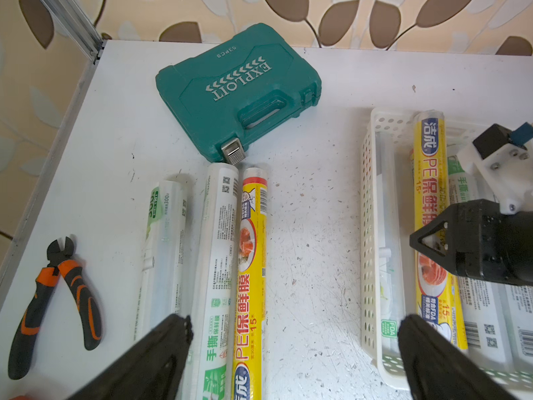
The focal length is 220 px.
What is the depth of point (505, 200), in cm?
20.6
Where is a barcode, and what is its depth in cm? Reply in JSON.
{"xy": [529, 336], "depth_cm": 27.9}
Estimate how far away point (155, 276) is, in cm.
28.1
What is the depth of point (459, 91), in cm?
48.3
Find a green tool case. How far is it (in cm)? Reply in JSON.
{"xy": [232, 92], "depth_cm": 37.9}
